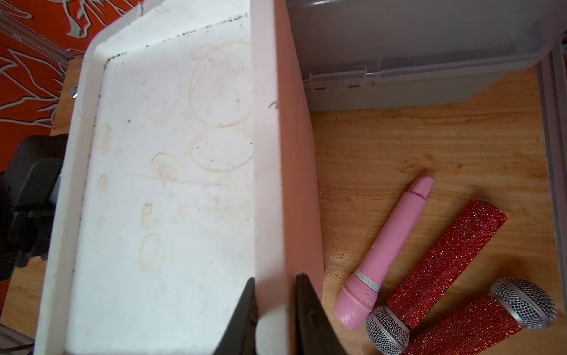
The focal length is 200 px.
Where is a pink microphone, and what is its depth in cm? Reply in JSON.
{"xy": [386, 255], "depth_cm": 28.3}
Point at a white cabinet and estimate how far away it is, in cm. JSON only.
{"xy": [172, 184], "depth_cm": 13.7}
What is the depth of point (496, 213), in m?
0.253
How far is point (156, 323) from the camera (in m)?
0.123
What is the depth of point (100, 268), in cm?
14.2
